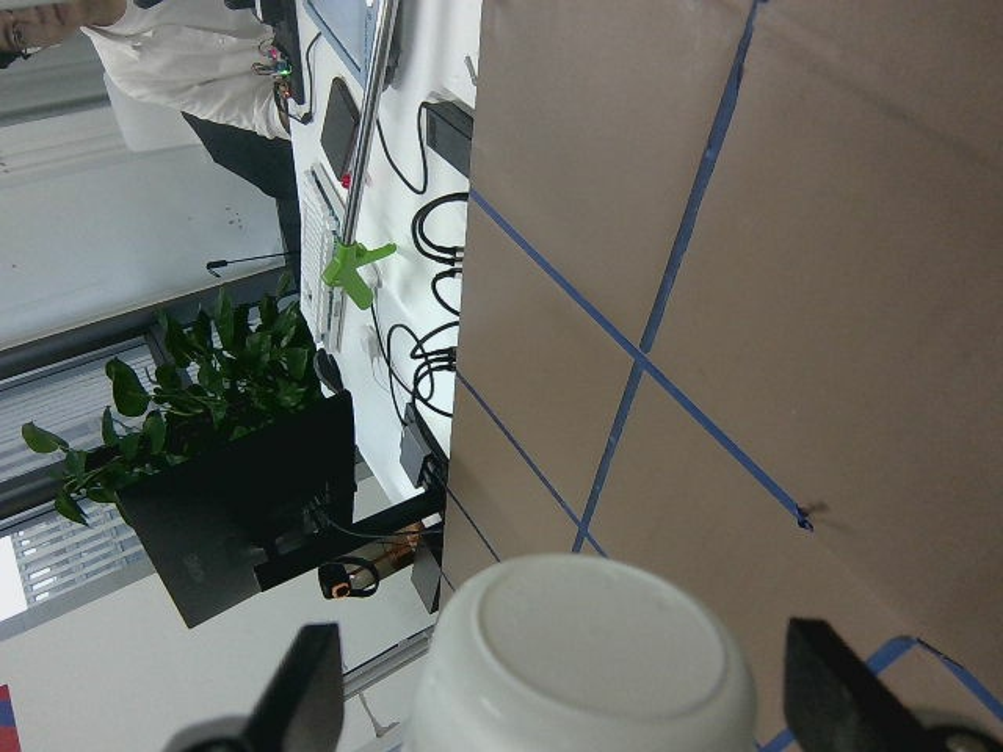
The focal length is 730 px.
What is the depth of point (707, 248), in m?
0.442
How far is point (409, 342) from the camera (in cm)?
114.9
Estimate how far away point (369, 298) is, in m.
1.097
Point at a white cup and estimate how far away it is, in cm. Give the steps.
Location: (561, 650)
Edge pixels: (430, 653), (738, 653)
Size in pixels = 738 - 430 = 308 px
Real size ≈ 5.5 cm
Depth = focal length · real size / size in pixels = 730 · 5.5 / 308 = 13.0 cm
